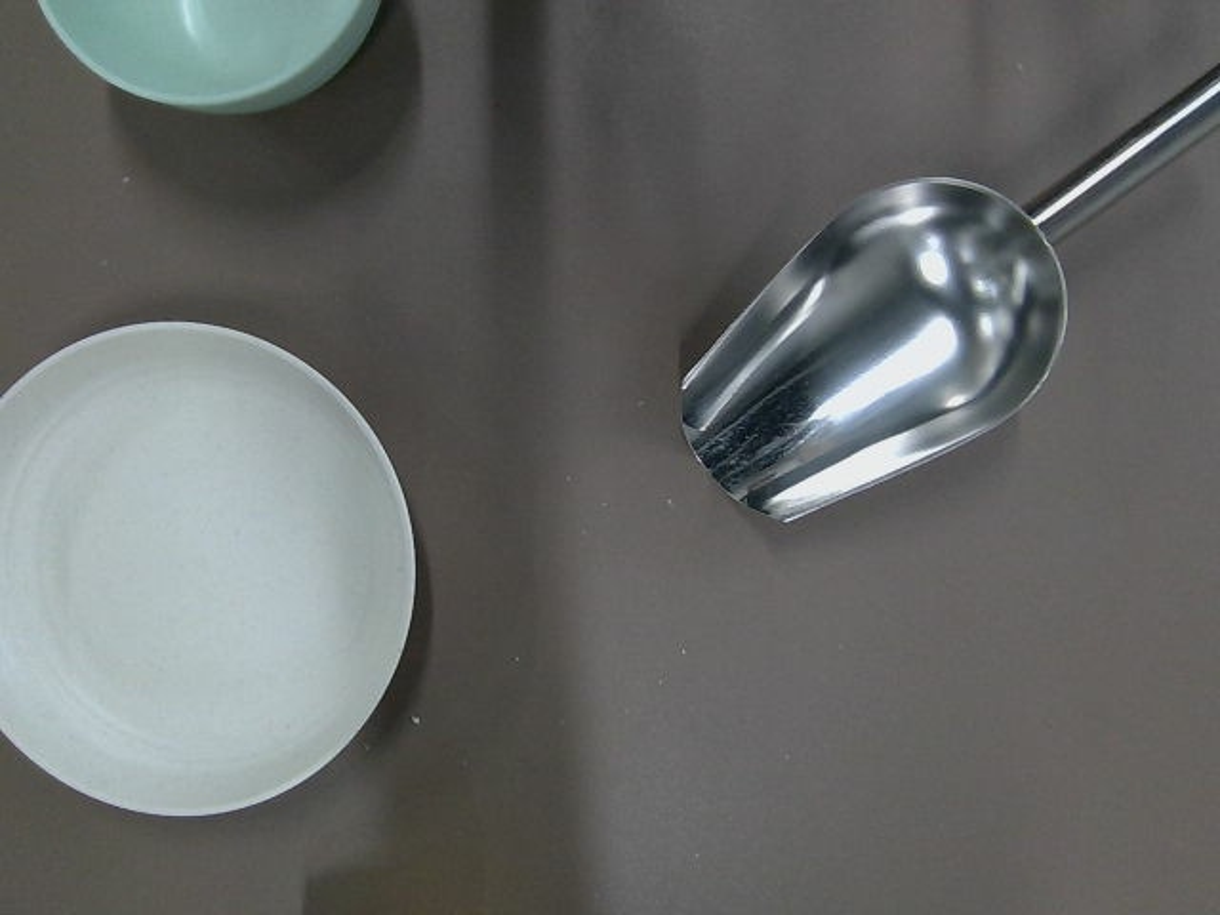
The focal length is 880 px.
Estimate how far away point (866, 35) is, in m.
0.352
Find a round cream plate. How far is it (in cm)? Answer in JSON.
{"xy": [193, 567], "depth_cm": 37.3}
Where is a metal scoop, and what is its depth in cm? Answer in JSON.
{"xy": [875, 353], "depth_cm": 33.9}
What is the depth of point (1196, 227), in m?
0.351
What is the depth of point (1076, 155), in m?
0.351
